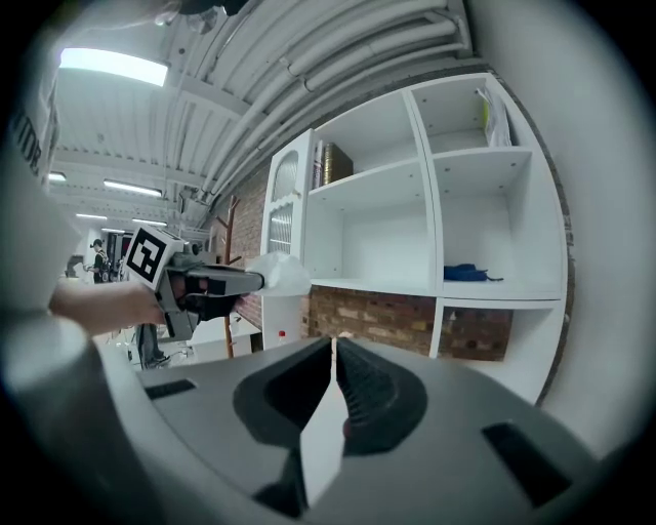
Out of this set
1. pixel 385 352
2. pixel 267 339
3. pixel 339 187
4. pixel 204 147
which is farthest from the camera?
pixel 204 147

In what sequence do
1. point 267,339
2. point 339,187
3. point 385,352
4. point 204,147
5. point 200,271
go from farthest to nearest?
1. point 204,147
2. point 267,339
3. point 339,187
4. point 200,271
5. point 385,352

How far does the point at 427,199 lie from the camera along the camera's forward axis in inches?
11.93

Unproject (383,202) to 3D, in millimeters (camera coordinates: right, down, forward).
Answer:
(206, -232, 569)

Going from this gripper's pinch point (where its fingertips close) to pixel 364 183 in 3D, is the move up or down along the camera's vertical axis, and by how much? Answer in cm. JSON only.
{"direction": "up", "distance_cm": 29.4}

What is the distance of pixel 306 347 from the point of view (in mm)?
89

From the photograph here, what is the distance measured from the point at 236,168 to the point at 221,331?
1.90 metres

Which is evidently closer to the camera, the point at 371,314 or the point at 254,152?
the point at 371,314

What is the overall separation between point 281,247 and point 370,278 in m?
0.39

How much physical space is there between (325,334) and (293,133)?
5.722 feet

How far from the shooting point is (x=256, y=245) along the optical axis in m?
1.41

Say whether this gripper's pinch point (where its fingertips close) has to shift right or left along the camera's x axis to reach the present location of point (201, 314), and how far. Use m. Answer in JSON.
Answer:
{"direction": "left", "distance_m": 0.185}

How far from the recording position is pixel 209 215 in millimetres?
3187

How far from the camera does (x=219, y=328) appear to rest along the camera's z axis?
1165 mm

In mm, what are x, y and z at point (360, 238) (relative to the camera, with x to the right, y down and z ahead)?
(127, -102, 670)

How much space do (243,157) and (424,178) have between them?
2.01 meters

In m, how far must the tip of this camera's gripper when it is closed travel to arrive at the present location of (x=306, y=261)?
0.45

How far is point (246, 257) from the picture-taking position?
5.062 feet

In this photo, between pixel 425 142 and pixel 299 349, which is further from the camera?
pixel 425 142

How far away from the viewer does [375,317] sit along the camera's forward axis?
26.72 inches

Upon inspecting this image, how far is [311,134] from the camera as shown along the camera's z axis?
54.6 centimetres

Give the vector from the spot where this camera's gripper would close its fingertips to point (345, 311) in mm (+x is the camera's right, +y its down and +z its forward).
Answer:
(82, 205, 671)

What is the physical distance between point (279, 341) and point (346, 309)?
401 mm

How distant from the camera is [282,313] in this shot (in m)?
0.77

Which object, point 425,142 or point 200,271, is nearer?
point 200,271

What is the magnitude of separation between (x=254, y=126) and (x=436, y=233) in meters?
2.05

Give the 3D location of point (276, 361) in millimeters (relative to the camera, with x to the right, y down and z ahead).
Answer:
(-28, 50, 67)
